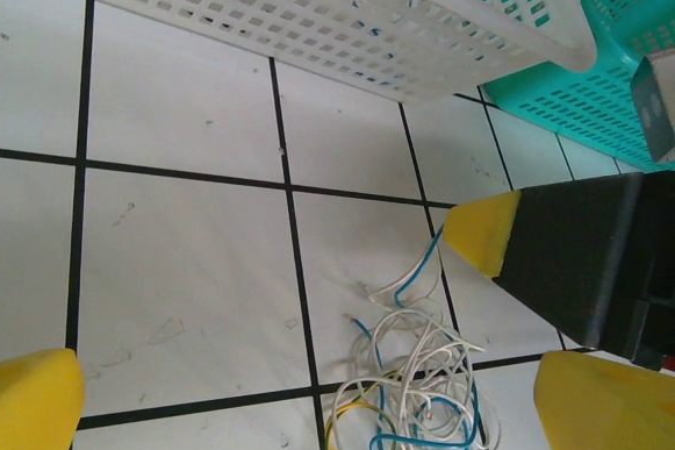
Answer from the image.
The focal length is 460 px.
In the photo, the white basket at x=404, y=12 is found to the right of the gripper.
Along where the gripper points, the separation between its tips and the white basket is 159 mm.
